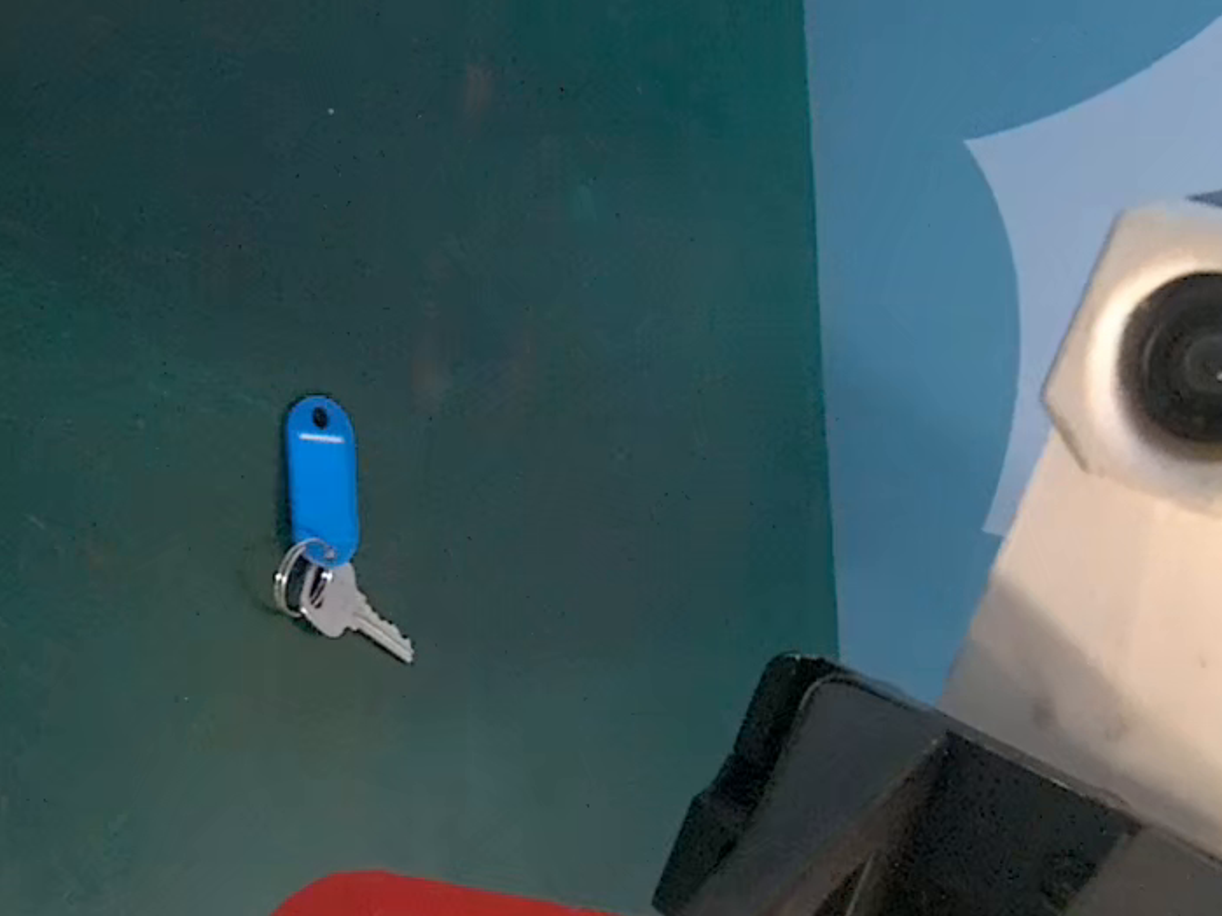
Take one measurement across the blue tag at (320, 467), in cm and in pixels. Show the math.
Physical size ≈ 4.8 cm
Edge pixels: (316, 395), (326, 563)
Size in the image = √((326 − 316)² + (563 − 395)²) = 168 px
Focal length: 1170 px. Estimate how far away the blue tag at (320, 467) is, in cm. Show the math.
Distance = focal length × physical size / size in the image = 1170 × 4.8 / 168 = 33.4 cm
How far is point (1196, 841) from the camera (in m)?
0.161
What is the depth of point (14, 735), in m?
0.281
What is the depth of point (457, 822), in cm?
41.7
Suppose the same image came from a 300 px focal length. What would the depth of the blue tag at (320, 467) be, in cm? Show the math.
Distance = focal length × physical size / size in the image = 300 × 4.8 / 168 = 8.6 cm
